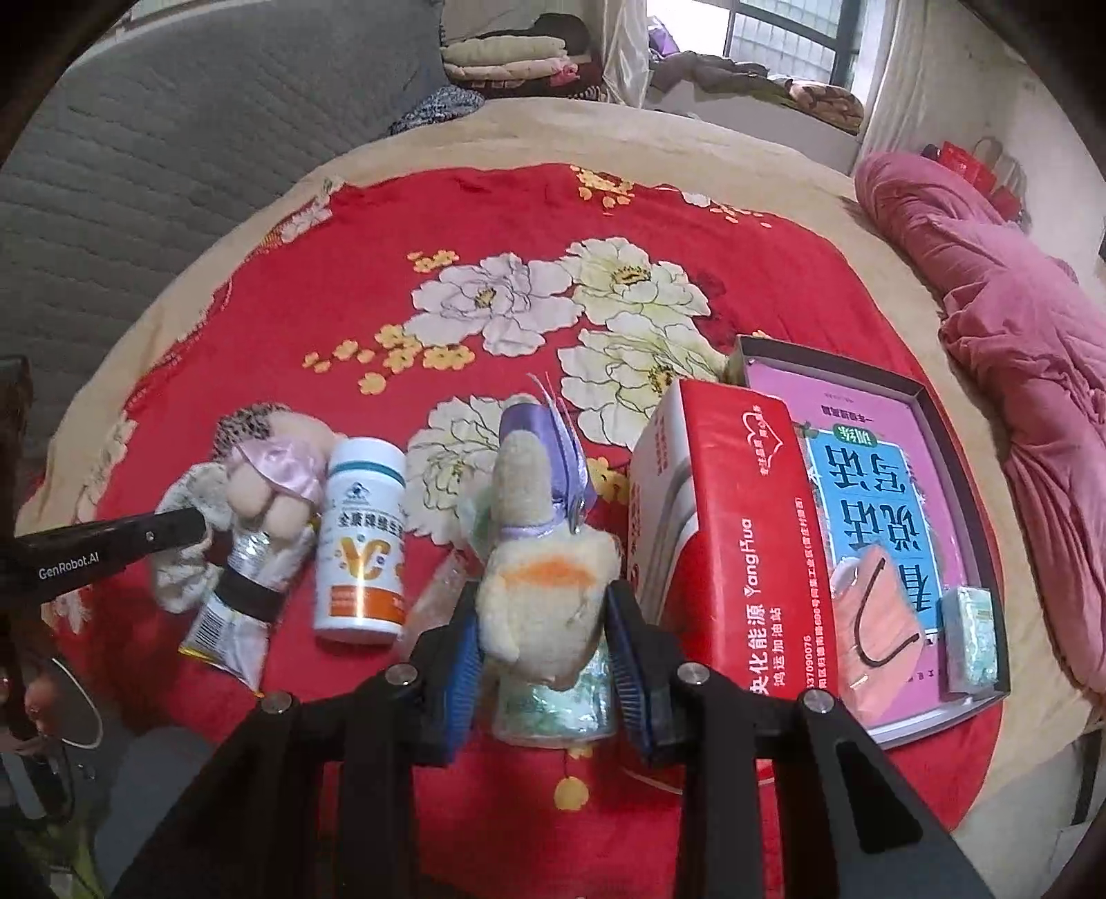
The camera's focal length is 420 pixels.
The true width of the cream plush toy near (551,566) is 37 millimetres.
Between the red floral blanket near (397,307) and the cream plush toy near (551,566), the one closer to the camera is the cream plush toy.
